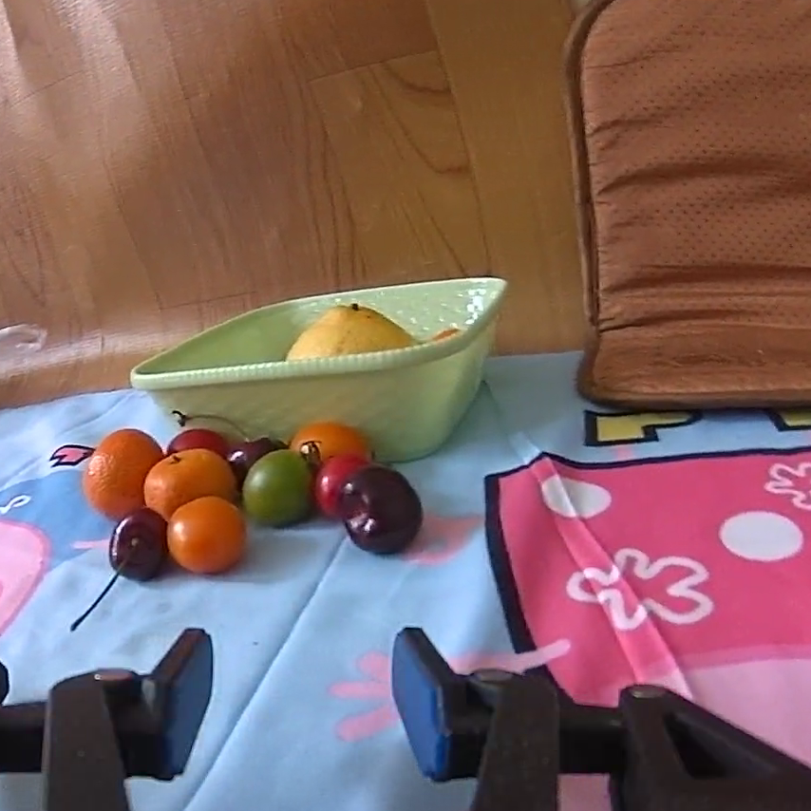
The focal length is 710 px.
Determine the physical width of the green fruit at [274, 491].
Answer:
About 2.6 centimetres.
How far is the pale green bowl from me, looking through this camera?
Answer:
About 28.0 centimetres.
Depth estimate for the green fruit at [274, 491], please.
Answer:
About 26.3 centimetres.
